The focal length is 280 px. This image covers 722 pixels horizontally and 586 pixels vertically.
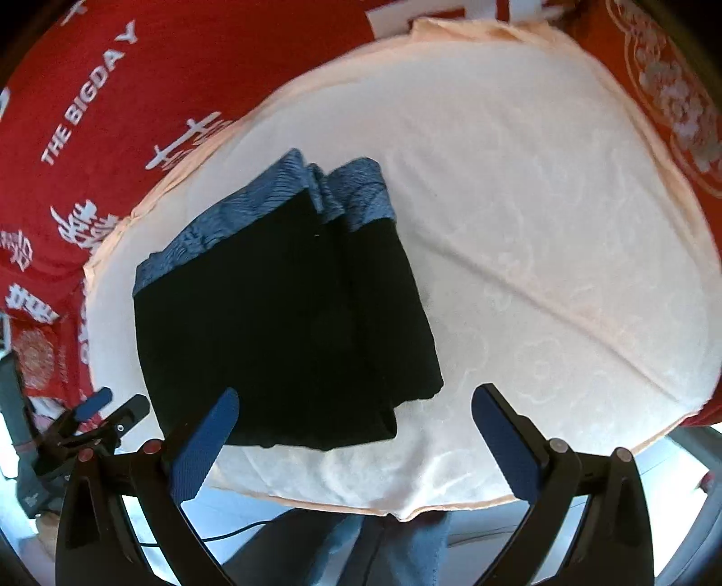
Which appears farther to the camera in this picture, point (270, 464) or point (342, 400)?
point (270, 464)

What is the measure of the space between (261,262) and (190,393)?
13.3 centimetres

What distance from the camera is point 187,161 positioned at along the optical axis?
0.316 metres

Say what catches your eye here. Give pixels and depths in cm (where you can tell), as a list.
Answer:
- pants [280,325]: 16.4 cm
- thin dark cable [234,533]

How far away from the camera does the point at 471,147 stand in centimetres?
18.7

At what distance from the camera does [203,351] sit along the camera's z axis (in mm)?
188

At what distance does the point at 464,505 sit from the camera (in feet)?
0.631

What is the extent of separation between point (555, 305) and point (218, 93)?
0.391 meters

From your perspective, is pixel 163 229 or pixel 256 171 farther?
pixel 163 229

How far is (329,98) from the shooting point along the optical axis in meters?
0.237

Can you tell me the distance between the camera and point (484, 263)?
0.597ft

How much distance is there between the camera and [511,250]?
0.575ft

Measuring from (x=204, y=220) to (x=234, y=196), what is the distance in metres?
0.037

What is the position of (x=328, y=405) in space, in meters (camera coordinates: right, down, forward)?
(-0.016, 0.055, 0.150)

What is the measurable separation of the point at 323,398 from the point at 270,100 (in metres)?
0.340

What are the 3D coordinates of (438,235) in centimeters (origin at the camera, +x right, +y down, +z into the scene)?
(6.0, -5.4, 19.4)

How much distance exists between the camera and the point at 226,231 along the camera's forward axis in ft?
0.602

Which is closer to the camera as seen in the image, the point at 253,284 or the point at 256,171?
the point at 253,284
